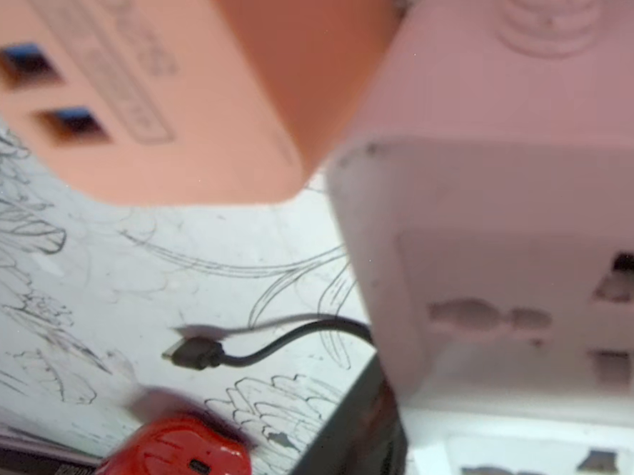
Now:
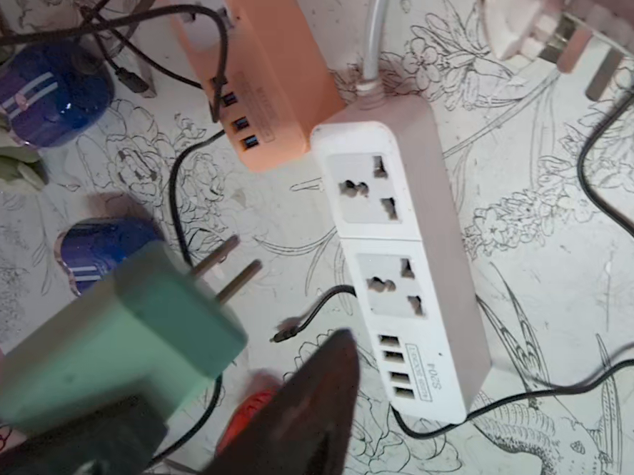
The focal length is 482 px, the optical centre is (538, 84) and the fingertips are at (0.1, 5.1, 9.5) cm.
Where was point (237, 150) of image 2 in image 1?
[23, 130]
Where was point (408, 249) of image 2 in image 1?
[629, 439]
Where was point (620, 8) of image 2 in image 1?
out of view
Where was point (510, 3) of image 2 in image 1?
out of view
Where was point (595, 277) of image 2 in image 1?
out of view
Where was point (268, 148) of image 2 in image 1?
[146, 161]
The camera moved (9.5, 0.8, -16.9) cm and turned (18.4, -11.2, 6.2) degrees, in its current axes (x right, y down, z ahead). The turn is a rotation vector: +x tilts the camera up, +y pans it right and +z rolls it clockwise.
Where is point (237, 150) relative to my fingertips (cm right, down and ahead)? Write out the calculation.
Same point in image 1: (23, 130)
Lens distortion: small
Corrected for the turn = (23, 130) rotated by (-18.4, 11.2, -6.2) degrees = (170, 323)
Disparity in y = 323 − 150 = 173 px
Pixels from centre = 323 − 84 = 239 px
Depth = (focal length × move down − pixels from centre × move ahead) / disparity = (482 × 0.8 − 239 × (-16.9)) / 173 = (385.6 − (-4039.1)) / 173 = 4424.7 / 173 = 25.6 cm
Right of the camera ≈ -16.0 cm
Down from the camera ≈ 3.3 cm
Offset = (right, down, depth) − fingertips = (-16.0, 3.3, 25.6) − (0.1, 5.1, 9.5) = (-16.1, -1.8, 16.1) cm
Between the fingers? no
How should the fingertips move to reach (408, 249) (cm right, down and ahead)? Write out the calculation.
Same point in image 1: (629, 439)
Lens distortion: small
Corrected for the turn = (629, 439) rotated by (-18.4, 11.2, -6.2) degrees = (865, 794)
Disparity in y = 794 − 249 = 545 px
Pixels from centre = 794 − 84 = 710 px
Depth = (focal length × move down − pixels from centre × move ahead) / disparity = (482 × 0.8 − 710 × (-16.9)) / 545 = (385.6 − (-11999)) / 545 = 12384.6 / 545 = 22.7 cm
Right of the camera ≈ -6.1 cm
Down from the camera ≈ 7.3 cm
Offset = (right, down, depth) − fingertips = (-6.1, 7.3, 22.7) − (0.1, 5.1, 9.5) = (-6.2, 2.2, 13.2) cm
Between the fingers? no
